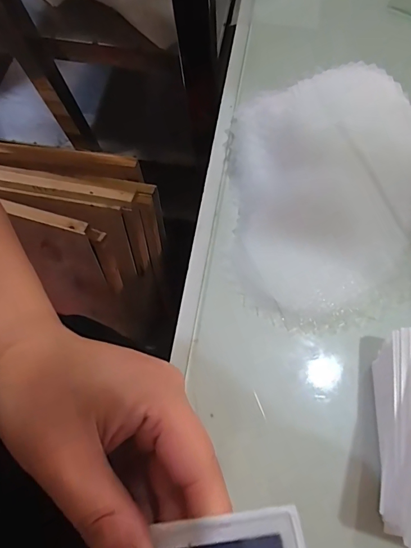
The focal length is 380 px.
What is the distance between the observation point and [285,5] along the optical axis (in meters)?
0.36

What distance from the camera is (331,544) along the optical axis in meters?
0.25

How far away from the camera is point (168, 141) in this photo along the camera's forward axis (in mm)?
703

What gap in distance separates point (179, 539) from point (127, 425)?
0.154 ft

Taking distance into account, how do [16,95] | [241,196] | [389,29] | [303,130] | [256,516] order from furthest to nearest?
[16,95] > [389,29] > [241,196] > [303,130] > [256,516]

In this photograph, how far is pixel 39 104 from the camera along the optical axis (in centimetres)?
74.4

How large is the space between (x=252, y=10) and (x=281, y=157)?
200 millimetres

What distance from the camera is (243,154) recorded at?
30.1 cm

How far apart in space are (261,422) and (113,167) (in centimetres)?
51.8

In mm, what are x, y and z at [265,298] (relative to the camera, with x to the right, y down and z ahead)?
(46, 17, 290)

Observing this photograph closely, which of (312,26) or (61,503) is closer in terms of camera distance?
(61,503)

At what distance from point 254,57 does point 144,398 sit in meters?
0.33

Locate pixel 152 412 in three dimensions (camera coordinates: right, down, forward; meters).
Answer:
(-0.022, 0.057, 0.173)

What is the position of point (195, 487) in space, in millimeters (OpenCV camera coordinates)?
(-3, 85, 169)

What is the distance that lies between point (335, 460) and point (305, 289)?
111 millimetres

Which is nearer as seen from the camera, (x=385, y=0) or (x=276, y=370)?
(x=276, y=370)

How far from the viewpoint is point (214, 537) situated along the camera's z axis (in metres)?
0.16

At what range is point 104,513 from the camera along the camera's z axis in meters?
0.17

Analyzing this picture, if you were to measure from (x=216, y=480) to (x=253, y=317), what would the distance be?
0.14m

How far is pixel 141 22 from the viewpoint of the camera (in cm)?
42.6

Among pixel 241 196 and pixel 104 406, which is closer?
pixel 104 406

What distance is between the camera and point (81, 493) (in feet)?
0.55

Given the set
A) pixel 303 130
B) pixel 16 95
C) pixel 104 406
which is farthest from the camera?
pixel 16 95
